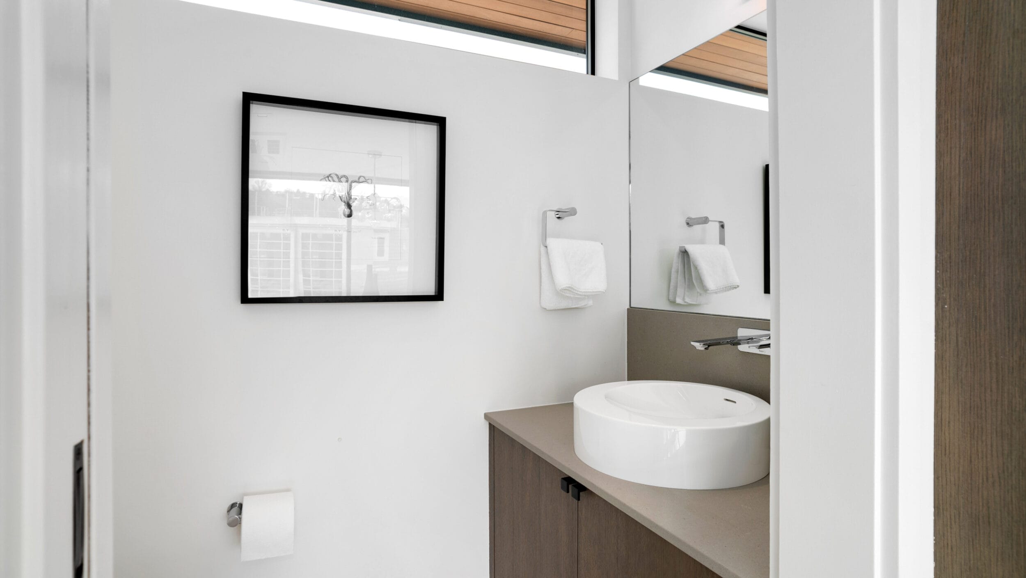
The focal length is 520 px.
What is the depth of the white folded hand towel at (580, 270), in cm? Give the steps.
Opposite edges: (550, 268), (606, 268)
Actual span ≈ 17.2 cm
Span in pixels = 606 − 550 = 56 px
Depth = focal length × actual span ÷ span in pixels = 520 × 17.2 ÷ 56 = 159.7 cm
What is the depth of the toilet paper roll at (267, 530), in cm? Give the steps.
Opposite edges: (268, 493), (268, 558)
Actual span ≈ 15.1 cm
Span in pixels = 558 − 493 = 65 px
Depth = focal length × actual span ÷ span in pixels = 520 × 15.1 ÷ 65 = 120.8 cm
